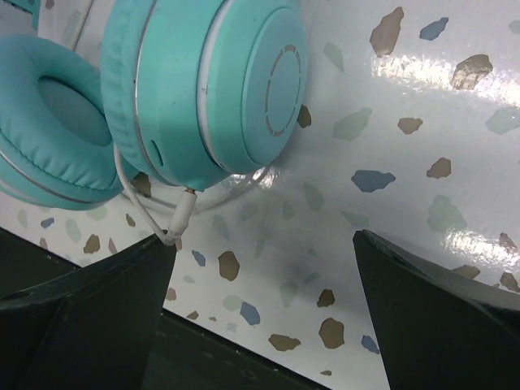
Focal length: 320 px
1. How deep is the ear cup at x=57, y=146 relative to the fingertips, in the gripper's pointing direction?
Approx. 3 centimeters
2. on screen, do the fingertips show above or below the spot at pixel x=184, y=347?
Above
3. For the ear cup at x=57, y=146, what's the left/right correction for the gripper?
9 centimeters to the left
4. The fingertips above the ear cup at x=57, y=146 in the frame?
No
